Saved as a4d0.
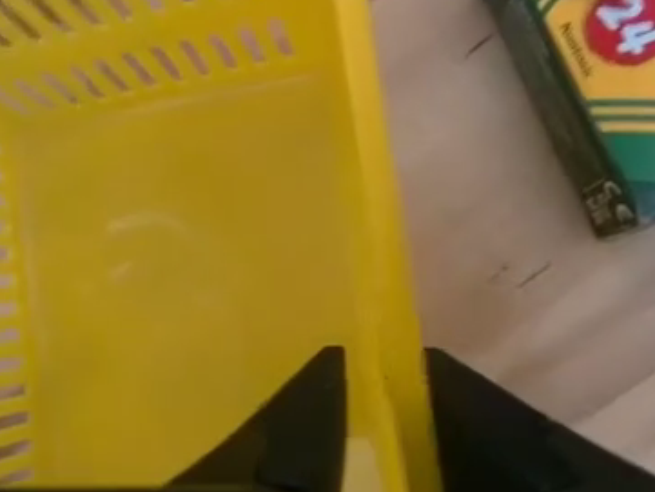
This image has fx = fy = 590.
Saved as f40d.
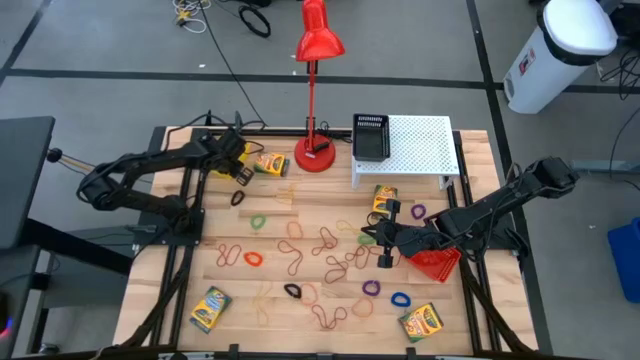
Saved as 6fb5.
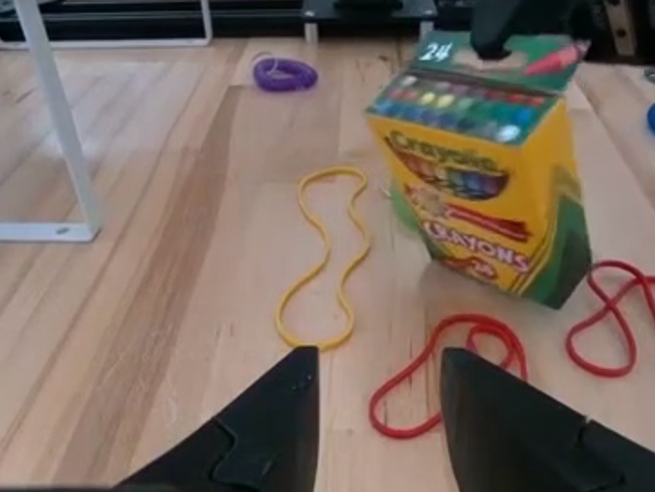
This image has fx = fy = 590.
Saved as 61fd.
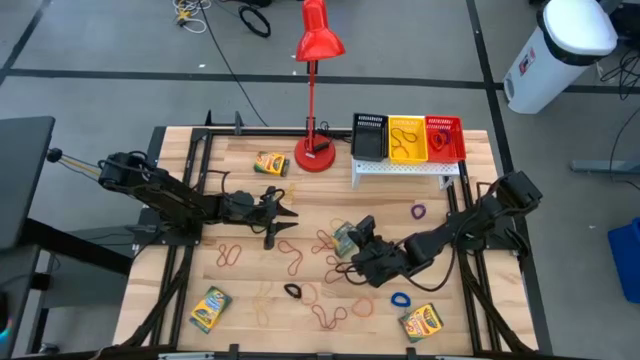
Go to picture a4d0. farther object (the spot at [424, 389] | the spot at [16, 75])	The spot at [16, 75].
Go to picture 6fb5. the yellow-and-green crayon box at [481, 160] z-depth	21.7 centimeters.
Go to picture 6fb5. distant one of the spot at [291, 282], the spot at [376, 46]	The spot at [376, 46].
